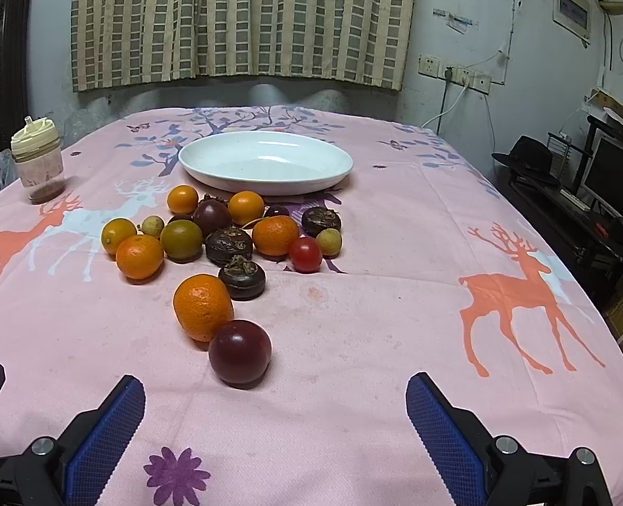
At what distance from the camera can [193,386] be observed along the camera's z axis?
0.174 m

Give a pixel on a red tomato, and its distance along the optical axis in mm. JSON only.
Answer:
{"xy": [305, 254], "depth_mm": 278}

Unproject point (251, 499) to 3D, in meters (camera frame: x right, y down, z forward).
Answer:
(-0.025, 0.111, 0.115)

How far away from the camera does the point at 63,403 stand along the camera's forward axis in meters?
0.141

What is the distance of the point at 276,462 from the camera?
0.134 m

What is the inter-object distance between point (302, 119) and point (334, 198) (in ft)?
1.502

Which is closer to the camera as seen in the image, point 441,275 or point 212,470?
point 212,470

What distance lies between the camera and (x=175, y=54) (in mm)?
950

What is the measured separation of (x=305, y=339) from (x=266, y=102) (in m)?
1.246

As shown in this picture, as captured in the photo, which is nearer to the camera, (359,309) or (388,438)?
(388,438)

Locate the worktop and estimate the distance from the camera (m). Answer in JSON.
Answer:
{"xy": [328, 454], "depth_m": 0.143}

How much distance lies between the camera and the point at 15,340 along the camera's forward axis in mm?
172

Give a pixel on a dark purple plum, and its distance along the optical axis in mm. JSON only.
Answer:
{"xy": [239, 352], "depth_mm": 173}

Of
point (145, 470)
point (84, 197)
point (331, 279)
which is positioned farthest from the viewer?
point (84, 197)

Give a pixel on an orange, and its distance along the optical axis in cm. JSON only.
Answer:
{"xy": [203, 306], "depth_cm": 19.1}

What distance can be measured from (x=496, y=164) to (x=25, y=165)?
164.5 cm

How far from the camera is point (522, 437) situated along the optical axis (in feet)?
0.533

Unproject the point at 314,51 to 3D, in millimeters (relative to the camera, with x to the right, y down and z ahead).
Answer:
(32, -788, 1097)

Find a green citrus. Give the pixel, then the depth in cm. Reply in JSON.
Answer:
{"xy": [181, 239], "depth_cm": 27.1}

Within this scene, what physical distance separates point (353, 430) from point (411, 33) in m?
1.415

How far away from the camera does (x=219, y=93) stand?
1.214m

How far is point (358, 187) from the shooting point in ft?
1.507
